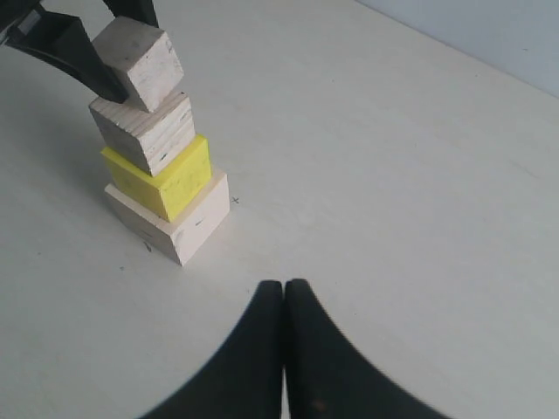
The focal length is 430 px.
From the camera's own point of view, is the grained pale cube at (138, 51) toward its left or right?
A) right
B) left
B

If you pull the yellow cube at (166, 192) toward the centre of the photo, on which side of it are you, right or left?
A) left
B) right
B

